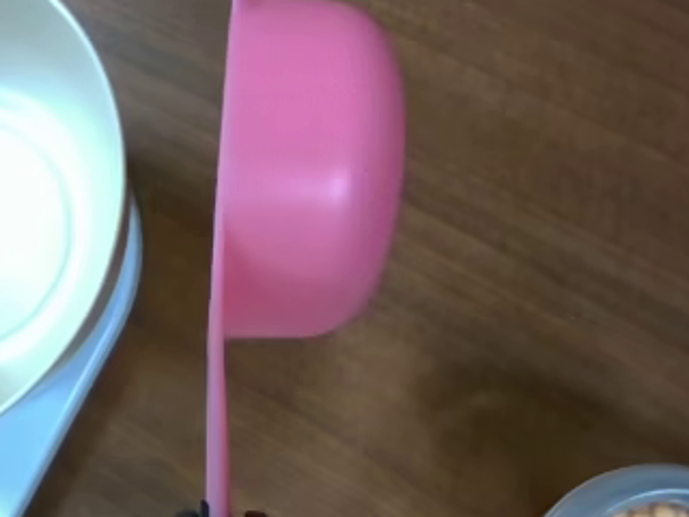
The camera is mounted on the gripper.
Looking at this photo, what's the depth of pixel (442, 429)?
(A) 0.289 m (B) 0.148 m
(A) 0.289 m
Can you estimate how far pixel (442, 429) is from pixel (250, 440)?
(A) 0.018 m (B) 0.161 m (C) 0.078 m (D) 0.037 m
(C) 0.078 m
Compute the depth of pixel (250, 440) in camera coordinates.
(A) 0.283 m (B) 0.410 m
(A) 0.283 m
